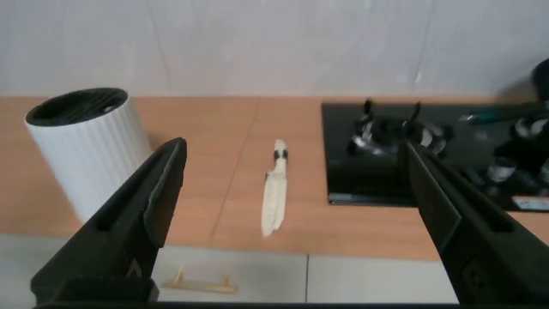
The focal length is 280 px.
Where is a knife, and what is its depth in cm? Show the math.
Location: (274, 190)
Opposite edges: (264, 187), (286, 189)
Span in the image = √((286 − 264)² + (189 − 187)²) = 22 px
True span ≈ 4.2 cm
Depth = focal length × true span / span in the image = 280 × 4.2 / 22 = 53.5 cm
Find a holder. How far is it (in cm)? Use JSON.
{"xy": [86, 150], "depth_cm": 39.6}
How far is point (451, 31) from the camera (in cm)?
77.9
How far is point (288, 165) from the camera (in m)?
0.595
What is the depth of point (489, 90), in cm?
87.8
